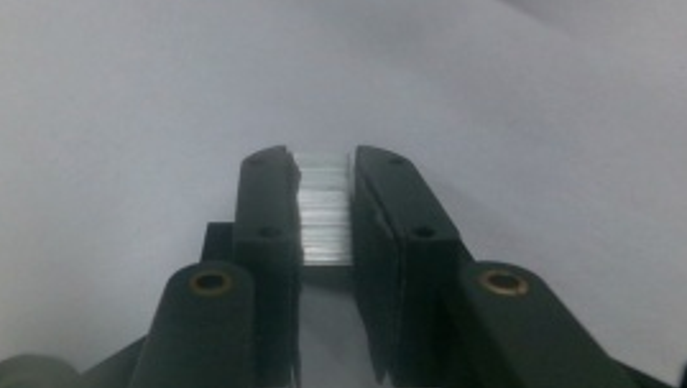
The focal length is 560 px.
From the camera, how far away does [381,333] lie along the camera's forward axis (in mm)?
80

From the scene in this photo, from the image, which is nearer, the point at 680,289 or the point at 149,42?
the point at 680,289

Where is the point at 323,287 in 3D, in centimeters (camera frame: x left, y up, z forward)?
(0.4, -1.5, 9.1)

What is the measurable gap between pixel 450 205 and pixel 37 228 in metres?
0.086

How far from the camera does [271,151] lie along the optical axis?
0.094 meters

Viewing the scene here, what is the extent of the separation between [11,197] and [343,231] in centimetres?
7.4

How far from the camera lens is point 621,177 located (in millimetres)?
123

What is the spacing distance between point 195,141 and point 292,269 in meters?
0.058

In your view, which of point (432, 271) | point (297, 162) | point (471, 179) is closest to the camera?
point (432, 271)

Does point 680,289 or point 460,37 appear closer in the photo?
point 680,289

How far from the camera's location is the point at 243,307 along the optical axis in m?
0.063

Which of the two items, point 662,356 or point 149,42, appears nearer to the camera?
point 662,356

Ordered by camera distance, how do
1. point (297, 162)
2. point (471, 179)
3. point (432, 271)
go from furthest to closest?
point (471, 179) → point (297, 162) → point (432, 271)

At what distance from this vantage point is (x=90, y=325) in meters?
0.101

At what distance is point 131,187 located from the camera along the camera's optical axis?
11.5 cm

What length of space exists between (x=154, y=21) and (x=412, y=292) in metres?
0.102

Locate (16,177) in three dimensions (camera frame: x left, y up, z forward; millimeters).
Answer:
(72, 3, 114)

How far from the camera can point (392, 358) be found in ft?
0.255

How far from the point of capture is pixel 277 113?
12.5 centimetres

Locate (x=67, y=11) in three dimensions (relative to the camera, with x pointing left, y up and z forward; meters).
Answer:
(0.073, 0.048, 0.136)

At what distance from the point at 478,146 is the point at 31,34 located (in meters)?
0.113

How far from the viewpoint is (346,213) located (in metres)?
0.094

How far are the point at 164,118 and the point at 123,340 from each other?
0.050 m
